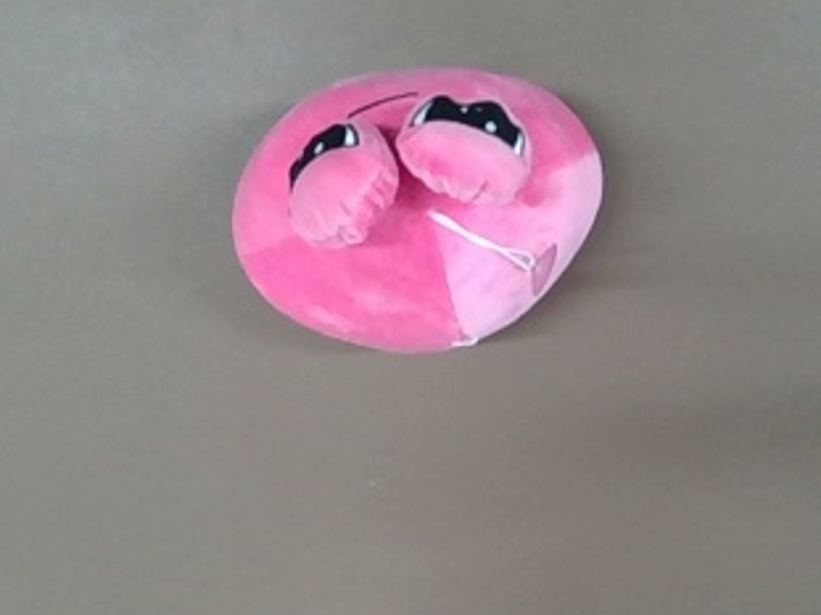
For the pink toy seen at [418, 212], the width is 187 mm.
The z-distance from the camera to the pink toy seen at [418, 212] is 467 mm.
